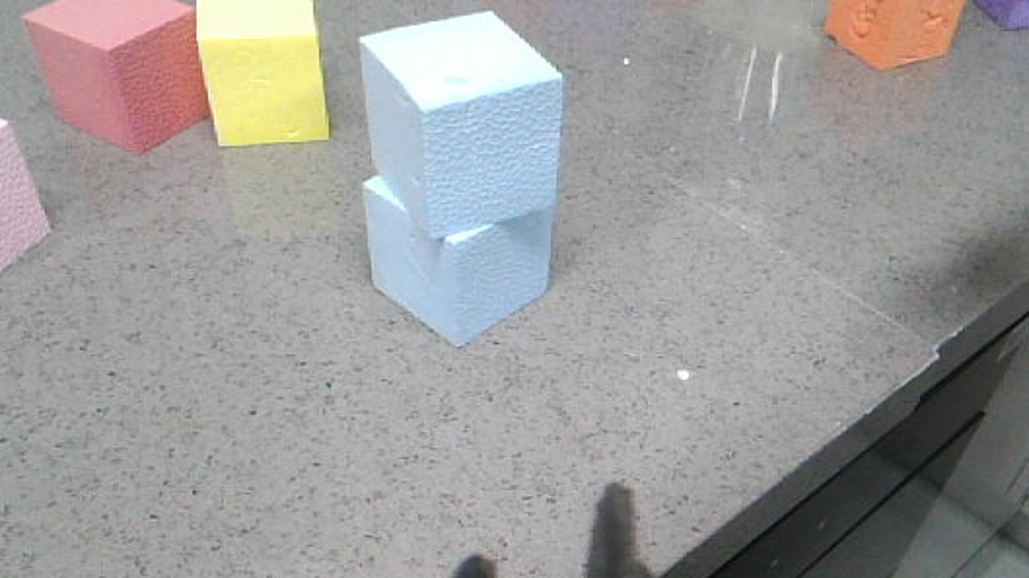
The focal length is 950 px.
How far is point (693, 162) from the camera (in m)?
0.55
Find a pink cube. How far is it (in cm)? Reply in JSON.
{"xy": [115, 43], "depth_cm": 48.0}
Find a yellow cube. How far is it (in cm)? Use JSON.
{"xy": [257, 32], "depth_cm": 49.5}
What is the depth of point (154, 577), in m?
0.34
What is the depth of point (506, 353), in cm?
43.1
